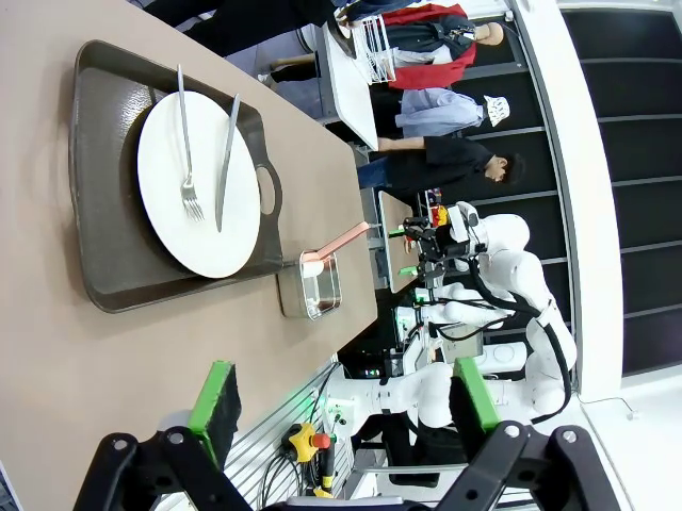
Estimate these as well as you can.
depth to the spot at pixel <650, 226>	3.67 m.
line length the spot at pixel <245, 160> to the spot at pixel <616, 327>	4.95 m.
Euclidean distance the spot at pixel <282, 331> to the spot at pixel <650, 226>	4.97 m.
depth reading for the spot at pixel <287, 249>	0.73 m.
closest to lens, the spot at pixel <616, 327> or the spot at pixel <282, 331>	The spot at pixel <282, 331>.
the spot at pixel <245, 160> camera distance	0.59 m.
